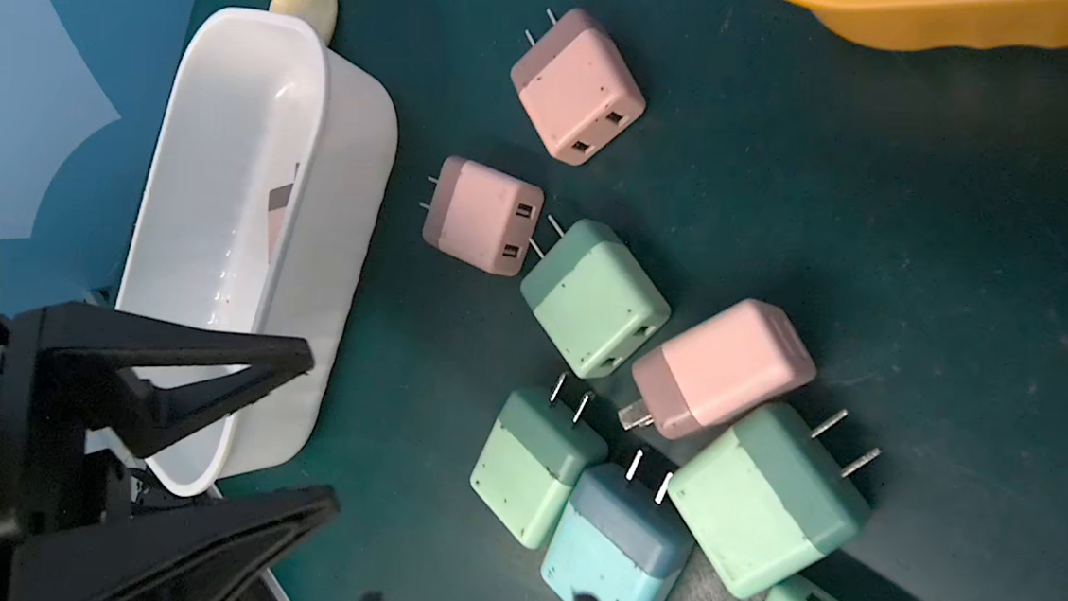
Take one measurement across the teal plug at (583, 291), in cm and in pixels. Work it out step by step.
Actual size ≈ 4.3 cm
Edge pixels: (540, 323), (632, 256)
Apparent size = sqrt((632 - 540)^2 + (323 - 256)^2) = 114 px
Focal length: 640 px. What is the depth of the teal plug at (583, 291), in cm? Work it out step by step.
Depth = focal length * actual size / apparent size = 640 * 4.3 / 114 = 24.1 cm
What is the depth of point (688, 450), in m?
0.24
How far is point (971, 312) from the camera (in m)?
0.19
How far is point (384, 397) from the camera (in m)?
0.34
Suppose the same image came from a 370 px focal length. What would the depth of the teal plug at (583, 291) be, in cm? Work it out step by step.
Depth = focal length * actual size / apparent size = 370 * 4.3 / 114 = 14.0 cm
